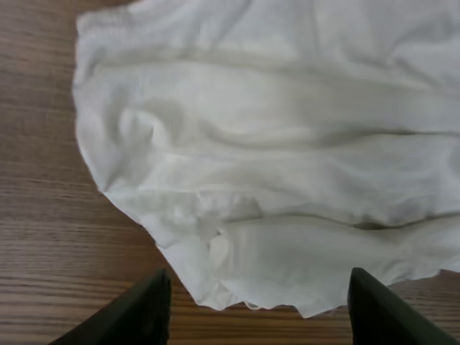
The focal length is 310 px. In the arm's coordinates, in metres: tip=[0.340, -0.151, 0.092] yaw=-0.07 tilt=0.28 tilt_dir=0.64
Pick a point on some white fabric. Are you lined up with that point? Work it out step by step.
White fabric: pixel (296, 124)
Where the gripper would land: (225, 181)
Offset right in the picture ≈ 0.046 m
Offset up in the picture ≈ 0.035 m
Picture right, in the arm's axes = (cos(yaw), sin(yaw)) = (cos(-0.07), sin(-0.07)) = (0.998, -0.070)
Picture up, in the arm's axes = (-sin(yaw), cos(yaw)) = (0.070, 0.998)
Move = offset right · picture right + offset up · picture up = 0.046 · (0.998, -0.070) + 0.035 · (0.070, 0.998) = (0.048, 0.032) m
New position = tip + move = (0.340, -0.151) + (0.048, 0.032) = (0.388, -0.119) m
Length of the move = √(0.048² + 0.032²) = 0.058 m
Lined up (within 0.02 m)? 0.058 ≥ 0.02, so no
